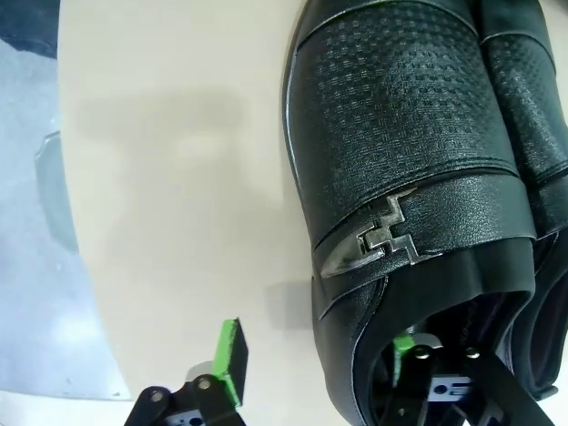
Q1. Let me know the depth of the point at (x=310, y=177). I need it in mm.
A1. ~127 mm

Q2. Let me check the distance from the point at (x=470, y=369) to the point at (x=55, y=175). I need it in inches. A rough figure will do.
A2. ~28 in

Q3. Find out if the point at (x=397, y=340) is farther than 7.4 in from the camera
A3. nope

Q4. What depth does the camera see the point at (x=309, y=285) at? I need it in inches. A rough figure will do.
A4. ~7 in

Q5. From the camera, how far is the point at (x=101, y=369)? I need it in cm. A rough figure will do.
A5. ~113 cm

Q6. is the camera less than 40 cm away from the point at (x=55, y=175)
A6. nope

